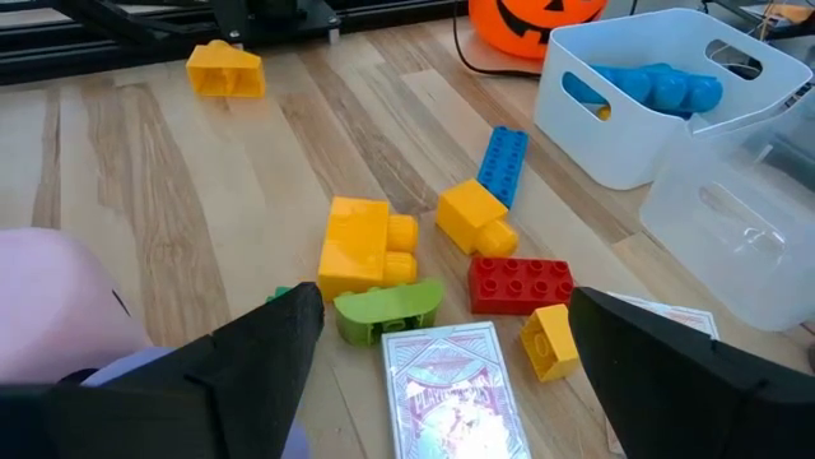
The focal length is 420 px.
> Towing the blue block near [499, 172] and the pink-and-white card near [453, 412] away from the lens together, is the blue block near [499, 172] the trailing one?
No
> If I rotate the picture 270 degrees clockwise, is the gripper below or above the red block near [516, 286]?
Below
